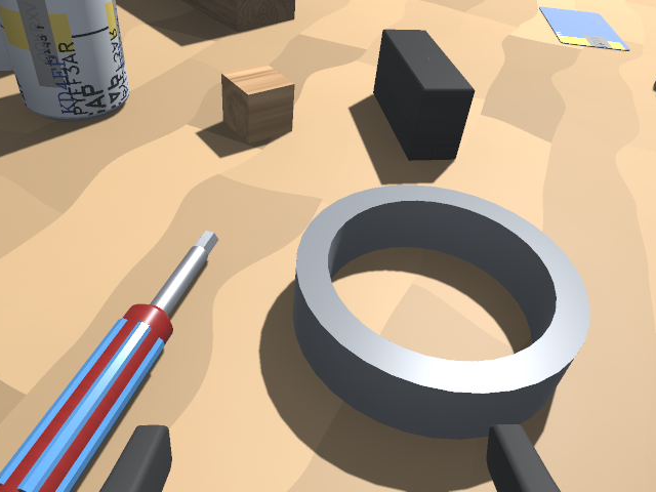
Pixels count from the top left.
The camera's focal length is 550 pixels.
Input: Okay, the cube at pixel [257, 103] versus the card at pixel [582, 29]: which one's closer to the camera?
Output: The cube.
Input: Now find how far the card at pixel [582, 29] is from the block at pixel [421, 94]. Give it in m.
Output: About 0.281 m.
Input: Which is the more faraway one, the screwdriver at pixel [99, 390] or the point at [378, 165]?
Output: The point at [378, 165].
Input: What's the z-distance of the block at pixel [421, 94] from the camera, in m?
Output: About 0.257 m.
